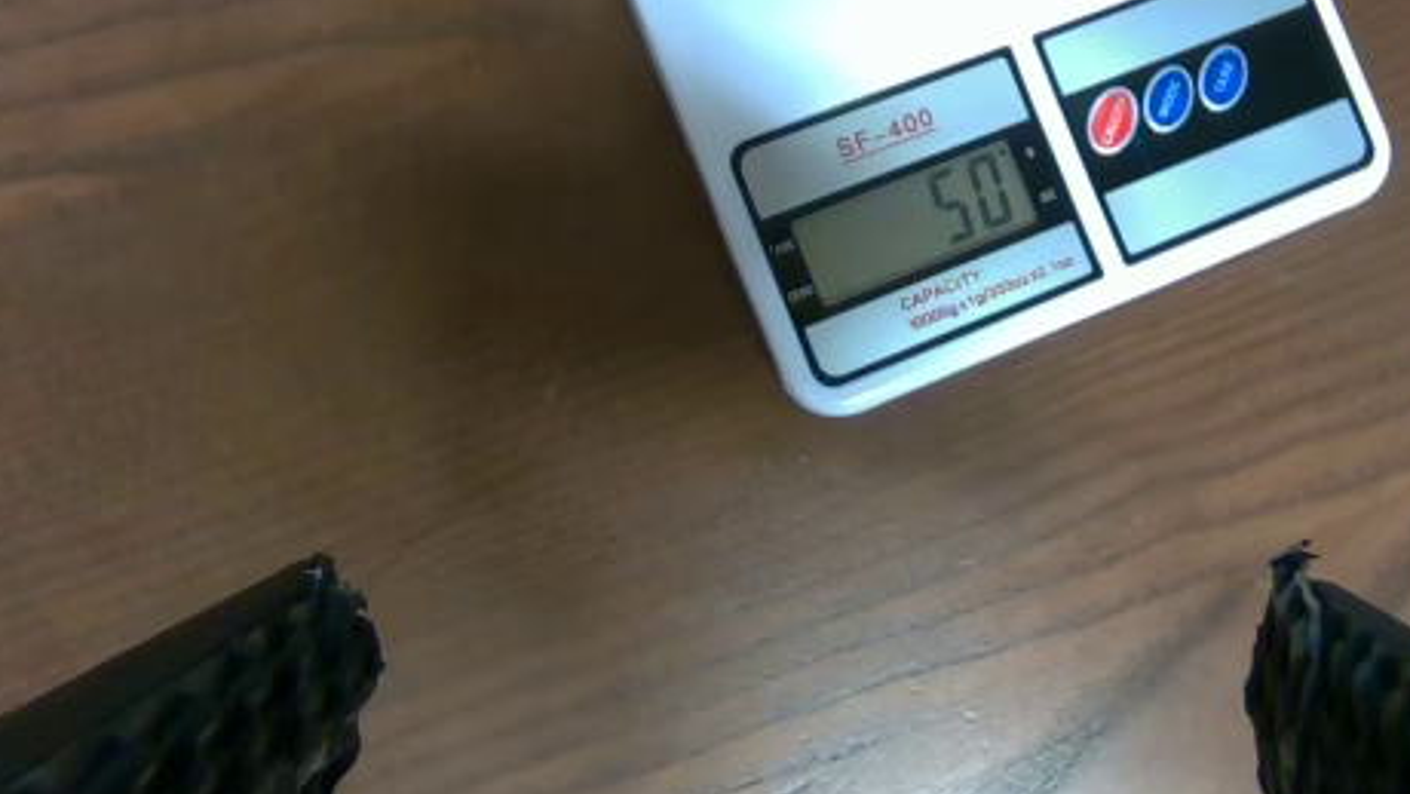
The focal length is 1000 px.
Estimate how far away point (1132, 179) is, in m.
0.222
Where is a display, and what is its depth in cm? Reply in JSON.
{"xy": [951, 206], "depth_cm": 21.7}
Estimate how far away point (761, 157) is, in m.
0.213
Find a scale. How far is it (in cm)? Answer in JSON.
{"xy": [1028, 102], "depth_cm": 22.1}
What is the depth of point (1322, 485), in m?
0.227
